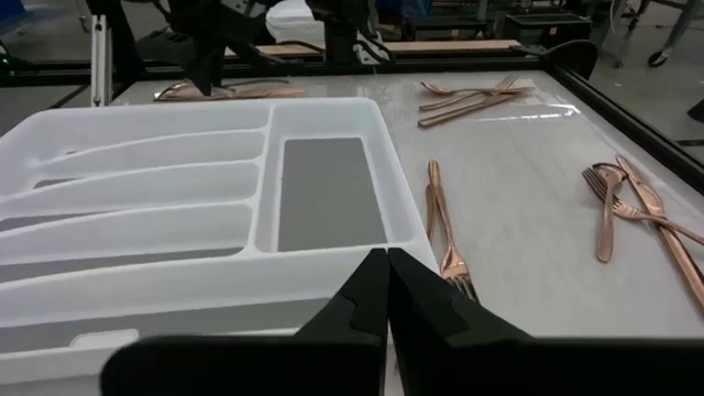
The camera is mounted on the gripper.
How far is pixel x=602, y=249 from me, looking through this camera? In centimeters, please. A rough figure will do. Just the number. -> 31
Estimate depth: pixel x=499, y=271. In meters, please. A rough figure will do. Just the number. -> 0.29
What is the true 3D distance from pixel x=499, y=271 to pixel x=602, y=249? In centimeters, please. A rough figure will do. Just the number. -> 10
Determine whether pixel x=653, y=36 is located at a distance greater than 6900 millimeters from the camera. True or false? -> false
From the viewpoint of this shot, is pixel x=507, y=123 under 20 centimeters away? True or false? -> false
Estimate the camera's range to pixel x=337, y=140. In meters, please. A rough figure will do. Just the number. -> 0.44
